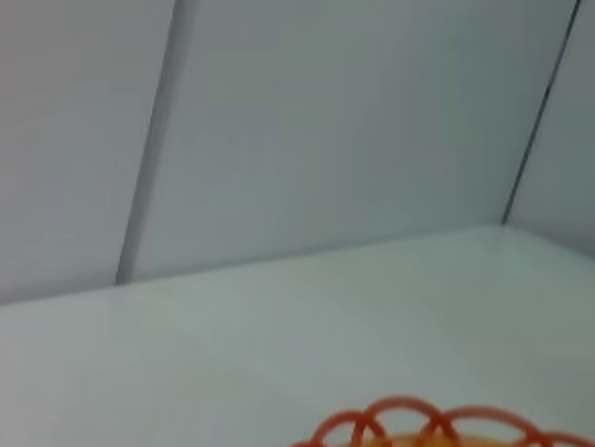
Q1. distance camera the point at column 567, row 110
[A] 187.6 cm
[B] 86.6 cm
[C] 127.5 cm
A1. [B]

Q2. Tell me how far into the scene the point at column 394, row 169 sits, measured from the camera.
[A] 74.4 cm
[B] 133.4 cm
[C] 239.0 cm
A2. [A]

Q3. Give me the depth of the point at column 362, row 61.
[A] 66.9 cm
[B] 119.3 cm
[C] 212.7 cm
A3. [A]

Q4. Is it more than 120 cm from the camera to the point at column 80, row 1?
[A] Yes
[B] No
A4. [B]

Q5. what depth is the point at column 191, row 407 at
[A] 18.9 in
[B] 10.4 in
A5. [A]

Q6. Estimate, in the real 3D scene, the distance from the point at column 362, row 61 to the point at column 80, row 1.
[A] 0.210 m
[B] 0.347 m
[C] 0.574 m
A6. [A]

